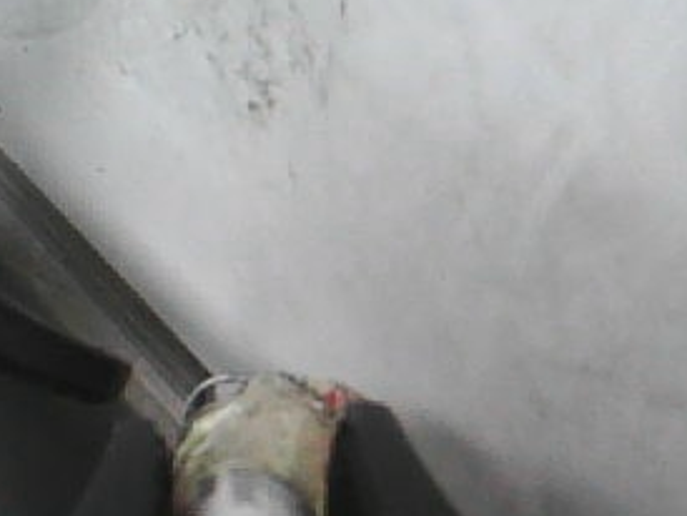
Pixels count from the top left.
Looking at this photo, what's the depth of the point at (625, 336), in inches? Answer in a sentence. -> The distance from the camera to the point at (625, 336) is 6.9 in.
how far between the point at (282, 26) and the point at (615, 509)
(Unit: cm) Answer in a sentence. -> Going straight from the point at (282, 26) to the point at (615, 509) covers 9.2 cm.
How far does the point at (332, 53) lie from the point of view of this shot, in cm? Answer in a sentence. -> From where the picture was taken, the point at (332, 53) is about 20.0 cm away.
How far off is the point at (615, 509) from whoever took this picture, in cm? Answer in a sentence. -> In camera coordinates, the point at (615, 509) has a depth of 18.3 cm.
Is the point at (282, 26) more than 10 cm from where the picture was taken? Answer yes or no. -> yes
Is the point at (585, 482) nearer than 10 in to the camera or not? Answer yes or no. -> yes
